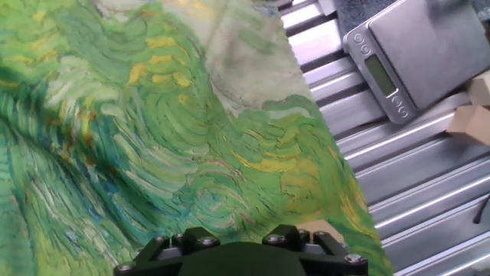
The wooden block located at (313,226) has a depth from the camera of 13.7 inches.
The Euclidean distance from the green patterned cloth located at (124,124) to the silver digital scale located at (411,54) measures 11.2 inches.
